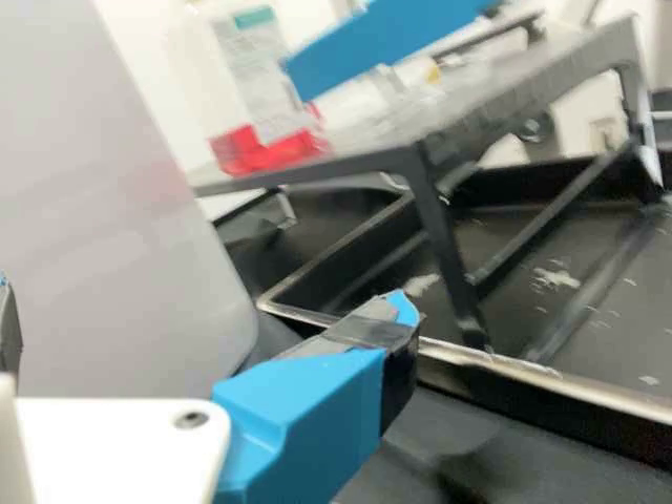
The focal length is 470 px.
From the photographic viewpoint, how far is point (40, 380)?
29.2 cm

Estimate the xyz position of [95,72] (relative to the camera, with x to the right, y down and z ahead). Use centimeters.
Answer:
(-16.5, -12.5, 33.0)

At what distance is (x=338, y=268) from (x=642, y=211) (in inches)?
9.97

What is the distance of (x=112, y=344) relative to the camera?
32.4cm

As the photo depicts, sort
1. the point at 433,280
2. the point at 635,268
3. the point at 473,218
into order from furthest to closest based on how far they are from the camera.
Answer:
the point at 473,218 > the point at 433,280 > the point at 635,268

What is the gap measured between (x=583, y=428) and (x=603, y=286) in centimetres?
14.2

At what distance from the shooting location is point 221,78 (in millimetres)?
324

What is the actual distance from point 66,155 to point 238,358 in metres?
0.200

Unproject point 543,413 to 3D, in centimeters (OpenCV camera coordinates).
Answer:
(9.6, 7.3, 21.7)

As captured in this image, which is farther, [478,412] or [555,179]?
[555,179]

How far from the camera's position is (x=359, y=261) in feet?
1.501

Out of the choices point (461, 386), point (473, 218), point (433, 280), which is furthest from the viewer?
point (473, 218)

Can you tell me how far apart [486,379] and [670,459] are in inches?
2.95

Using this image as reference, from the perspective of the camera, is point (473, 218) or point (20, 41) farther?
point (473, 218)

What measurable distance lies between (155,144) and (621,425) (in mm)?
336

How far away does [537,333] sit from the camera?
298mm

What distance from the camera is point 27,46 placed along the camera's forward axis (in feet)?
0.983

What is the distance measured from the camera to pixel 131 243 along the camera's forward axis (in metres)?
0.338

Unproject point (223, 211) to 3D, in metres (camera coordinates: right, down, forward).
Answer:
(-0.178, -0.068, 0.758)

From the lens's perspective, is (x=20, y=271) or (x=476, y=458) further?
(x=20, y=271)

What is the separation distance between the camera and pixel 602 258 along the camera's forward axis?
13.38 inches

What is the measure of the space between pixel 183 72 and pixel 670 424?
1.146 ft

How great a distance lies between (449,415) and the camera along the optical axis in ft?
0.858
